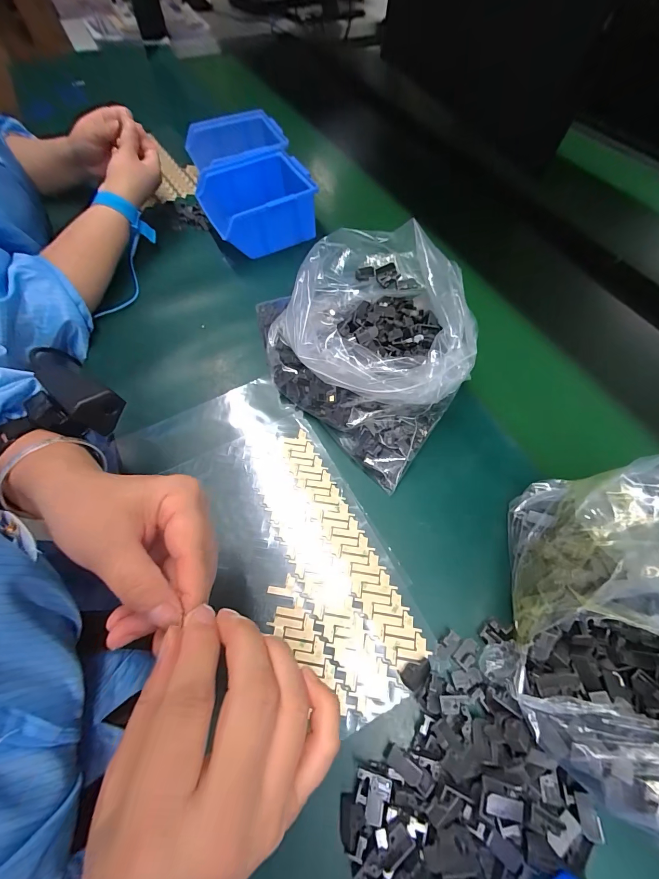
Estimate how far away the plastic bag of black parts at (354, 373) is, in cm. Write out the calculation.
Edges: (302, 262), (452, 401)
Physical span: about 19.5 cm
Span in the image = sqrt((452 - 302)^2 + (401 - 262)^2) = 205 px
Focal length: about 350 px
Distance from the camera = focal length * physical span / span in the image = 350 * 19.5 / 205 = 33.3 cm
